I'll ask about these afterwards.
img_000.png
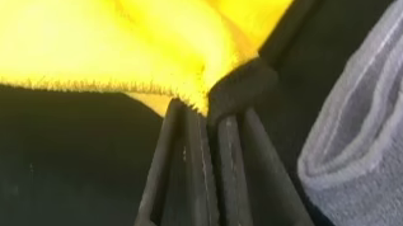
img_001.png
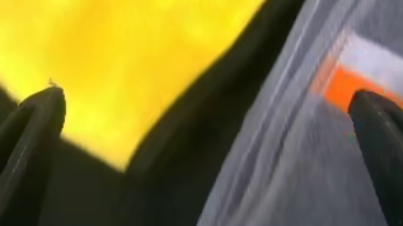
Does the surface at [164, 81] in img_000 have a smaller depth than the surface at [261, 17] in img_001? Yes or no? Yes
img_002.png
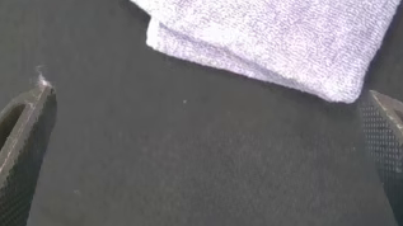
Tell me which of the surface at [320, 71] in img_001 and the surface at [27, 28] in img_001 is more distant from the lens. surface at [27, 28] in img_001
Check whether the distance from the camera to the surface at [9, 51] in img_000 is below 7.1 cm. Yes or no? No
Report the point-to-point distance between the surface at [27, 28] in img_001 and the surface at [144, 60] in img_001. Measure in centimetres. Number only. 6.9
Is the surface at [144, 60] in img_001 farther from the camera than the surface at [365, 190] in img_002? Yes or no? No
